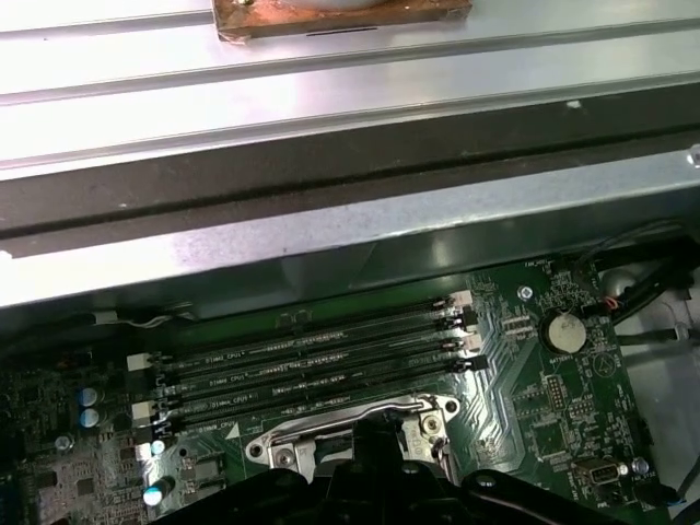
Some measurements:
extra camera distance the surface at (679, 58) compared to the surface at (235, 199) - 211 mm
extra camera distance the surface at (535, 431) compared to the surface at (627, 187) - 140 mm
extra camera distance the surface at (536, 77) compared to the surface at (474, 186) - 200 mm
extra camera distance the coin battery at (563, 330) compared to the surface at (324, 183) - 151 mm
